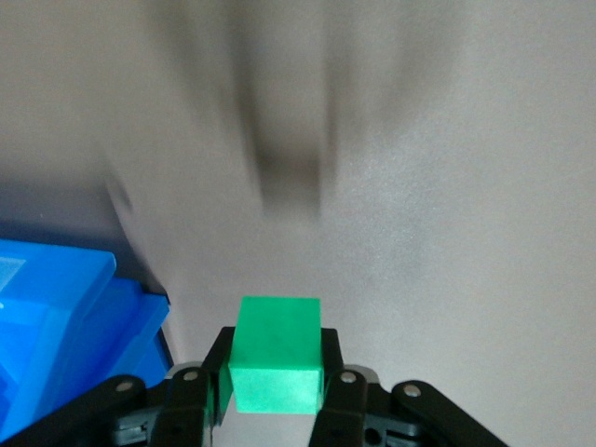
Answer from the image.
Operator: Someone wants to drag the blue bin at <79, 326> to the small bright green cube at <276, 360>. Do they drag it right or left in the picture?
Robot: Right.
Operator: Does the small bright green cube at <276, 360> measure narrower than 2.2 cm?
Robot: No.
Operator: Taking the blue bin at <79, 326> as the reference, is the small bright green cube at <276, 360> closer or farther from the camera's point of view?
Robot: Closer.
